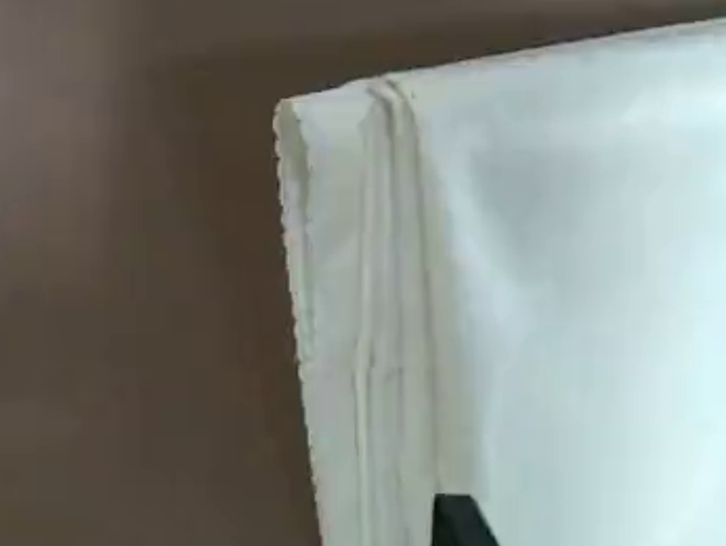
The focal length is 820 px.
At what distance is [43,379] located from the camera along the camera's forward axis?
215 millimetres

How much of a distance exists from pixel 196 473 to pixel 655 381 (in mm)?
160

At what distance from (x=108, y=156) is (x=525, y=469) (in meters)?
0.17

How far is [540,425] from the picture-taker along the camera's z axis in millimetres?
277

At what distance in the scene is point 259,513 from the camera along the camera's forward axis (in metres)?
0.25

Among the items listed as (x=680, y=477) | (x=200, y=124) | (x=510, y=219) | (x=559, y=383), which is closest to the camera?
(x=200, y=124)

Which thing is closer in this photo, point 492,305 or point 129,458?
point 129,458

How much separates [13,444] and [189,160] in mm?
92

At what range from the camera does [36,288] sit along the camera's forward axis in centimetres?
21.0

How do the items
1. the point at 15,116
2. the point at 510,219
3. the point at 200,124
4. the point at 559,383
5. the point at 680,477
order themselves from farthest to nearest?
1. the point at 680,477
2. the point at 559,383
3. the point at 510,219
4. the point at 200,124
5. the point at 15,116

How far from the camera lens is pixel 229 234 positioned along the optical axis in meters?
0.23

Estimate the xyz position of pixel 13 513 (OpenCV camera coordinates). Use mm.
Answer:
(-98, 68, 219)

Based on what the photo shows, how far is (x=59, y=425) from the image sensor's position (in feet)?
0.72

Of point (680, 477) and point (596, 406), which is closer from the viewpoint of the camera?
point (596, 406)

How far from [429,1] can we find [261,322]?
0.11 m

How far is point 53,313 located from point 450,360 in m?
0.12

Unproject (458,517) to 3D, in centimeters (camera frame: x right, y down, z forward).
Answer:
(1.5, 3.8, 13.2)

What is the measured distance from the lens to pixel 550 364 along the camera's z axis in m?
0.27

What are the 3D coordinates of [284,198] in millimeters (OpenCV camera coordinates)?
(-23, -21, 230)

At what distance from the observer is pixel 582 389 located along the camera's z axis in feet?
0.92

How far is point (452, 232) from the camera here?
24.5cm

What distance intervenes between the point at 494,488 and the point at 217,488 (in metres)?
0.09

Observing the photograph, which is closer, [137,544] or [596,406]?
[137,544]
